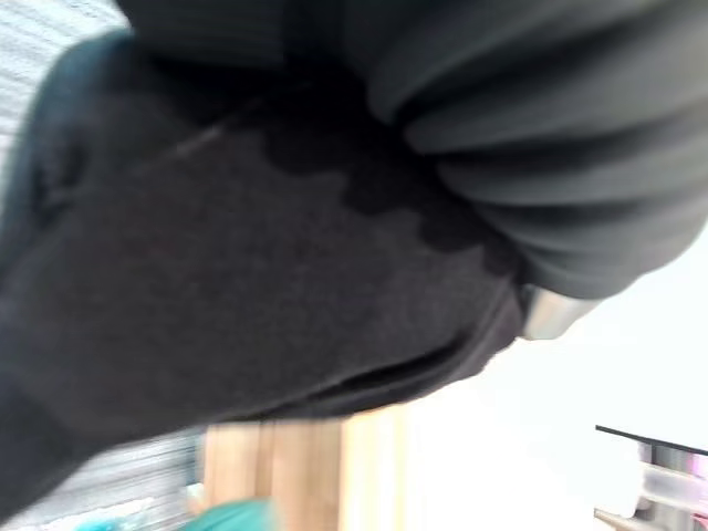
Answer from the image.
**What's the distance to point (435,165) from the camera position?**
6.7 cm

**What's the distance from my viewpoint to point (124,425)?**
7.2 cm

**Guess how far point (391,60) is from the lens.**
5.1 cm

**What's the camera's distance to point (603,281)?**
7.7 cm

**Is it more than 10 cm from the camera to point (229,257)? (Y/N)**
N

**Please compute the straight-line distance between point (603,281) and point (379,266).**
5.2 cm

